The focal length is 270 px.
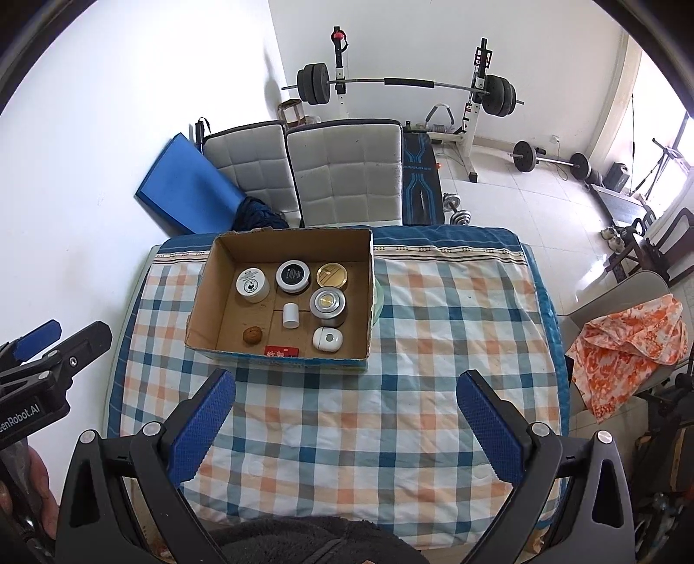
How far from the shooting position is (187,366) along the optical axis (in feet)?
1.663

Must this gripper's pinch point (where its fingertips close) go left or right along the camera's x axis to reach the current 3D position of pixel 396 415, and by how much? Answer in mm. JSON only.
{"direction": "right", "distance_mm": 92}

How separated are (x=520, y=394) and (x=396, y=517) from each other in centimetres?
33.0

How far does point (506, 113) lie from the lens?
1257mm

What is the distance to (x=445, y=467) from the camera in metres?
0.378

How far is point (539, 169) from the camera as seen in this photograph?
1814 mm

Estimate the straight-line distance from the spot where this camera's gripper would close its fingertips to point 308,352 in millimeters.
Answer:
389

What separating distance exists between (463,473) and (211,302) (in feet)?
1.963

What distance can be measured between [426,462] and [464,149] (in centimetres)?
223.2

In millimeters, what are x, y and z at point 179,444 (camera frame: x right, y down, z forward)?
(-52, 48, 63)

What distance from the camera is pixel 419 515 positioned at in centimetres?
33.7

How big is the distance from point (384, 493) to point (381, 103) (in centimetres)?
232.1

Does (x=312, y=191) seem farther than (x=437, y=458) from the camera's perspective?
Yes

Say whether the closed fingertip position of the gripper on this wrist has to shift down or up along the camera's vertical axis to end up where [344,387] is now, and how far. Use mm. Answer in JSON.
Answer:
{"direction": "down", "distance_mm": 134}

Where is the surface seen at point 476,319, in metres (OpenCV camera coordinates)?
(0.274, 0.051, 0.505)

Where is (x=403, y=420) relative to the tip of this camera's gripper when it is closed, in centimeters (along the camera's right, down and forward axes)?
(10.4, 18.7, 30.2)

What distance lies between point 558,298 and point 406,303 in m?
1.376

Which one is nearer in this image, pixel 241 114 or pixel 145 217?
pixel 145 217

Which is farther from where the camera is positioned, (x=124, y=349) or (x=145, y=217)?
(x=145, y=217)

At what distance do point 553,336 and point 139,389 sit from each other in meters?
0.979

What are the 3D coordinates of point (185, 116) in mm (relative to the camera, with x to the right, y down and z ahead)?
(-633, -708, 746)

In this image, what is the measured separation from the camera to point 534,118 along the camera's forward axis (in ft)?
5.073

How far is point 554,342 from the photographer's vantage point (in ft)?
1.462

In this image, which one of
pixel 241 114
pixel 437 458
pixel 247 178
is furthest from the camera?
pixel 241 114

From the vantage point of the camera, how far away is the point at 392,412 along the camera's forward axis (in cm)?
44.1

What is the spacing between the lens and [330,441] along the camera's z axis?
16.68 inches

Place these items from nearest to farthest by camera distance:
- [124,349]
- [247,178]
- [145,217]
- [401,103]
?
[124,349] → [145,217] → [247,178] → [401,103]
